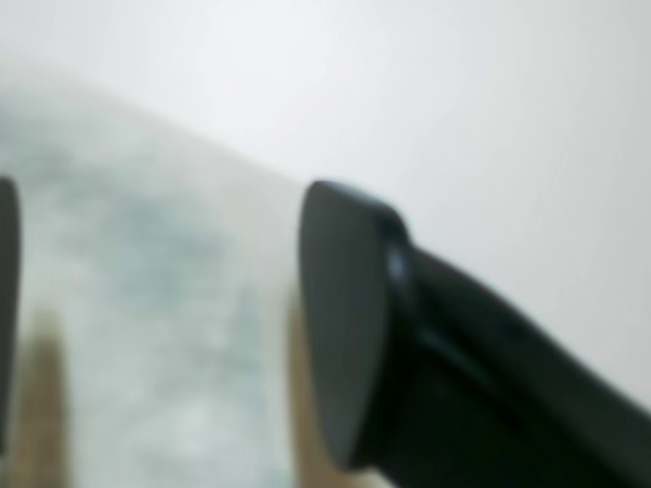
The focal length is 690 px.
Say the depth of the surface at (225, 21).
15.7 cm
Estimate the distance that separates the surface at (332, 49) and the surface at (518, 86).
4.0 cm
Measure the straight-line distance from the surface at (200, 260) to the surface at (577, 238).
7.8 cm
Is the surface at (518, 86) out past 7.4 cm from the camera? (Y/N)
Y
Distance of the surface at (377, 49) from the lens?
16.0 cm
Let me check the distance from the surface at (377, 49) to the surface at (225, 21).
3.4 cm
